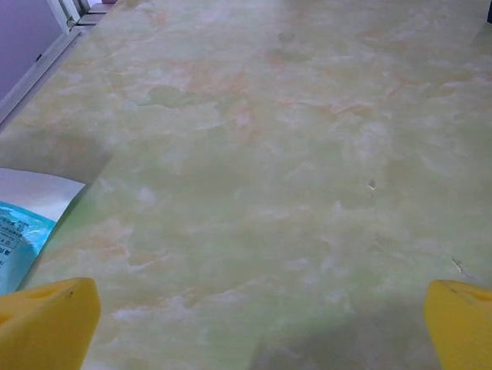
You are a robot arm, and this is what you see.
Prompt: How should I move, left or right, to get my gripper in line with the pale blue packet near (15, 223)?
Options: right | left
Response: left

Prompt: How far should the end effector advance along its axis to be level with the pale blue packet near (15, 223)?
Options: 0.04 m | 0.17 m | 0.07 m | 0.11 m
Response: 0.07 m

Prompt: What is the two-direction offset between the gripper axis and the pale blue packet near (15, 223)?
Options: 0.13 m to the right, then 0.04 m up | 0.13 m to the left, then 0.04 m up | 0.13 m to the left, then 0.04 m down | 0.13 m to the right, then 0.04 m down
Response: 0.13 m to the left, then 0.04 m down

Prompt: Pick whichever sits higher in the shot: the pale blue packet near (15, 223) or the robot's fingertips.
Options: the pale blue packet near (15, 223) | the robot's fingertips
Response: the pale blue packet near (15, 223)

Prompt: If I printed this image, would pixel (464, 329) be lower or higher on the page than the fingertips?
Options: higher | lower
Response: lower

